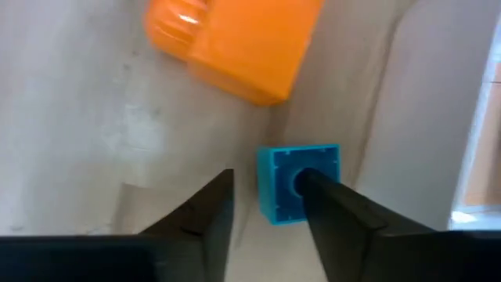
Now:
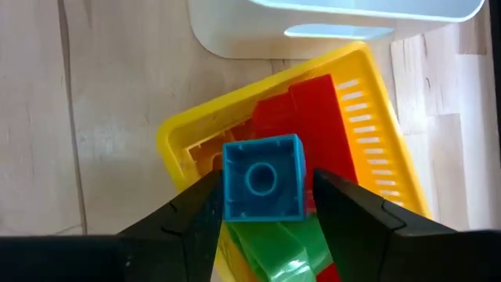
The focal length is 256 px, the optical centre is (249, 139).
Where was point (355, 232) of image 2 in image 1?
on the gripper
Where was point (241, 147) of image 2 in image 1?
moved
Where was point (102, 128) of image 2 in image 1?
out of view
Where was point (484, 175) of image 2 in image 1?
out of view
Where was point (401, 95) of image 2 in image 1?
out of view
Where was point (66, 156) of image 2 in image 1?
out of view
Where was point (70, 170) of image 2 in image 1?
out of view
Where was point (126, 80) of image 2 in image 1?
out of view
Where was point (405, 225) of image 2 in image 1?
on the gripper
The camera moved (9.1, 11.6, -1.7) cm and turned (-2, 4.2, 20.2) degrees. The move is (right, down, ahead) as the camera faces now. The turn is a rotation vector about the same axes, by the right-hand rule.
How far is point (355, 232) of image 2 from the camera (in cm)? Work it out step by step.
In image 1: it moves with the camera, so can't triangulate
Estimated depth: about 7.3 cm
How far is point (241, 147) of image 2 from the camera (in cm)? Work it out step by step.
In image 1: it moved, so can't triangulate
Estimated depth: about 10.2 cm
